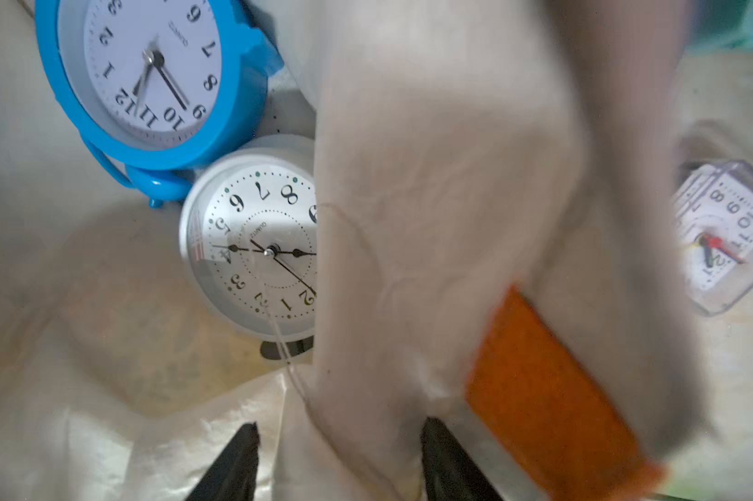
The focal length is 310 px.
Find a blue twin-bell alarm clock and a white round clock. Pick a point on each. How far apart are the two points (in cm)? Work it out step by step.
Blue twin-bell alarm clock: pixel (149, 71), depth: about 15.9 cm
White round clock: pixel (253, 247), depth: about 17.3 cm
Difference in the image plane: about 9.8 cm
Depth difference = 17.3 - 15.9 = 1.4 cm
Straight-line distance = sqrt(difference in the image plane^2 + depth difference^2) = sqrt(9.8^2 + 1.4^2) = 9.9 cm
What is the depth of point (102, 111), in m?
0.169
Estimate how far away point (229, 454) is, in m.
0.079
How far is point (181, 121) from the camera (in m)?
0.163
